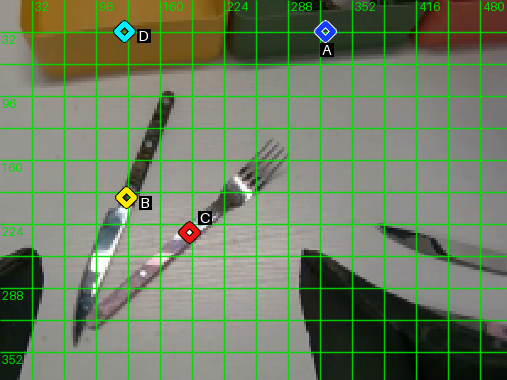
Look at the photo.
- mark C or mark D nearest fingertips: mark C
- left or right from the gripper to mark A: right
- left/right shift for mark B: left 5cm
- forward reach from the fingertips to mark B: 17cm
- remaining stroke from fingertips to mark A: 31cm
